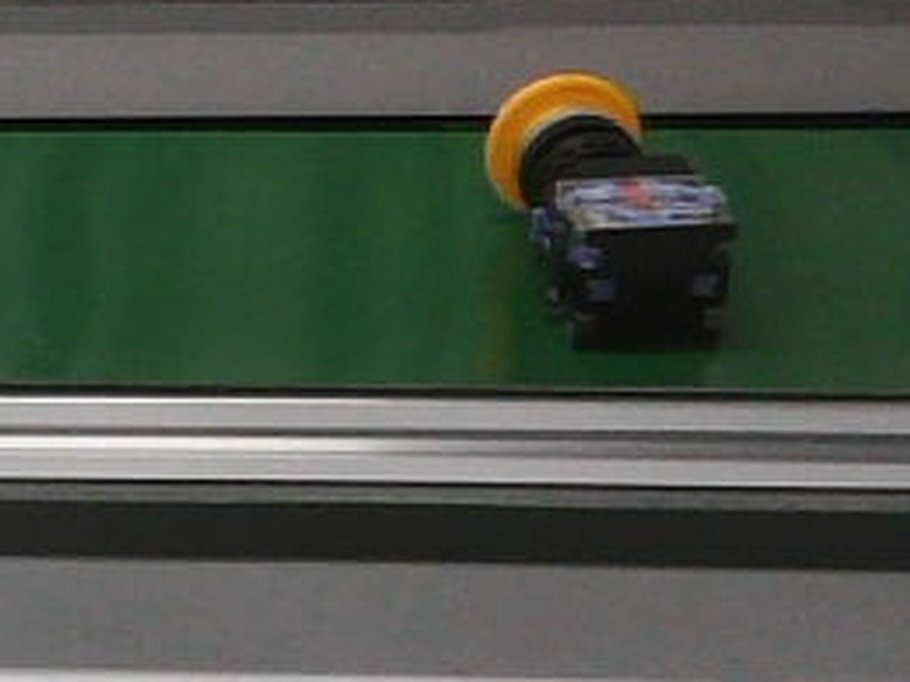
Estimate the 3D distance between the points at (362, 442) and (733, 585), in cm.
10.5
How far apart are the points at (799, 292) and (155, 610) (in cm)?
16.4
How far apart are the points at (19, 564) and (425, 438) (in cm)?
11.2
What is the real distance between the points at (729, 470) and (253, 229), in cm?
13.2
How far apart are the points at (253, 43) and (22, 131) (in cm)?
21.7
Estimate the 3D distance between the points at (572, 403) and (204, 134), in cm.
16.5
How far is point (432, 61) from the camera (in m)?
0.684
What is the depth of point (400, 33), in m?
0.682
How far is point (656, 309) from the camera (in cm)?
36.5
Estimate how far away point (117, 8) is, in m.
0.680
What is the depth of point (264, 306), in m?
0.390
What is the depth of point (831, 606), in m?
0.396
